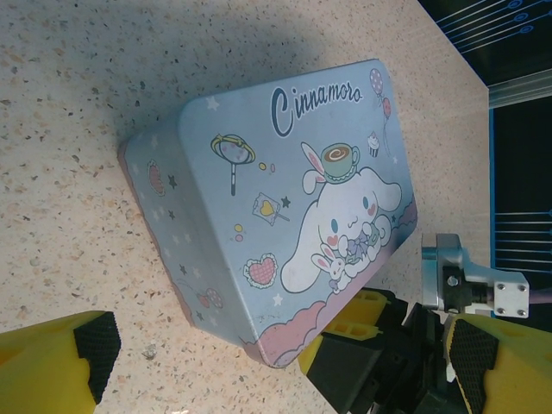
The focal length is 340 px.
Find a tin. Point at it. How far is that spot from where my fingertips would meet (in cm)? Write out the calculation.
Where the fingertips would meet: pixel (280, 329), depth ~ 9.3 cm
Tin: pixel (285, 172), depth ~ 16.3 cm
Ahead = object depth - fingertip depth = 16.3 - 9.3 = 7.0 cm
Right of the fingertips ~ 0.3 cm
Down from the fingertips ~ -5.1 cm
Distance = sqrt(ahead**2 + right**2 + down**2) = sqrt(7.0**2 + 0.3**2 + (-5.1)**2) = 8.7 cm
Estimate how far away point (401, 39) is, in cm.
42.3
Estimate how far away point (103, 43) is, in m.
0.18
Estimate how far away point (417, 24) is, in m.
0.46
